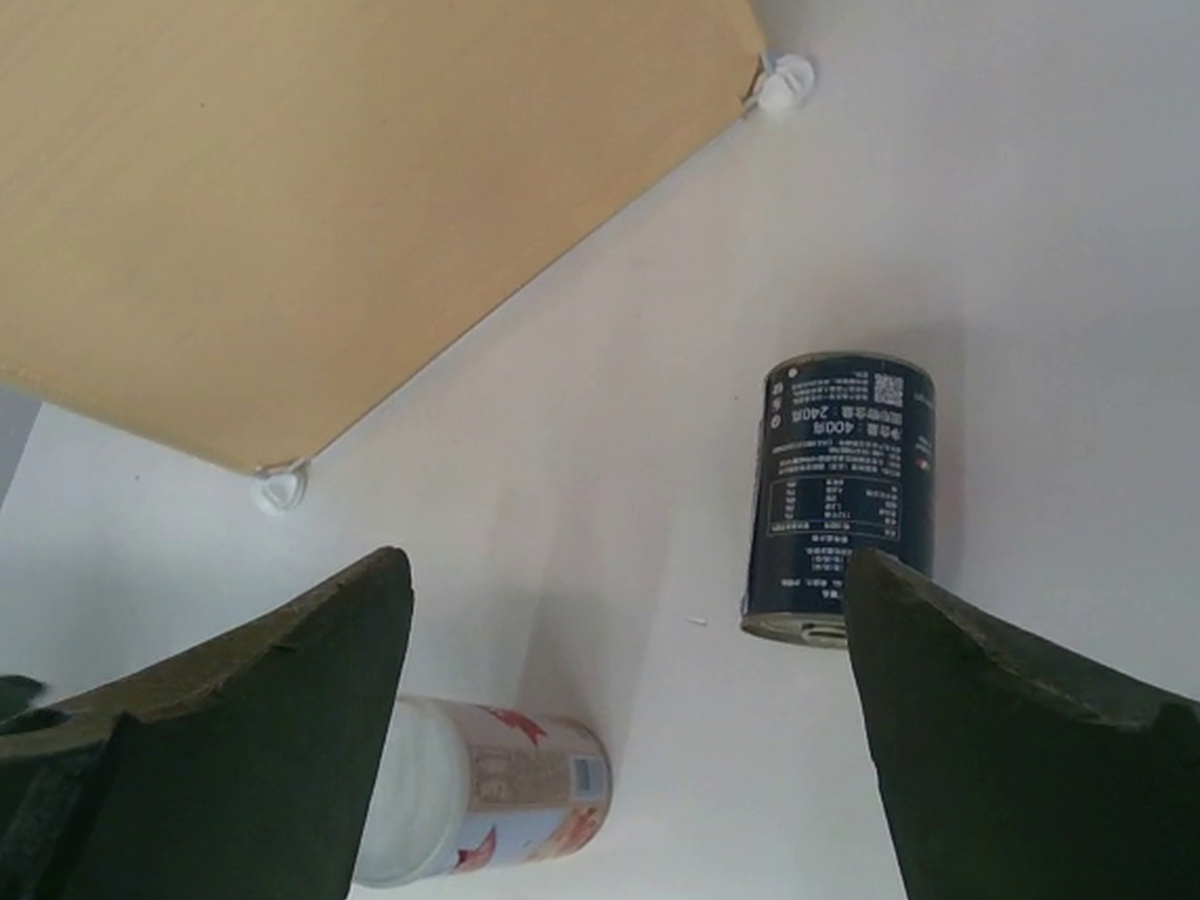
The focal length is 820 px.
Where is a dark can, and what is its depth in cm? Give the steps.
Position in the image: (850, 418)
Opposite edges: (756, 491), (932, 508)
Apparent size = sqrt((932 - 756)^2 + (508 - 491)^2) = 177 px
Actual size: about 6.8 cm
Depth = focal length * actual size / apparent size = 820 * 6.8 / 177 = 31.5 cm
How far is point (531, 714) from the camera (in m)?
0.37
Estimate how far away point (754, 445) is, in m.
0.41
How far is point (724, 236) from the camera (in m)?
0.46
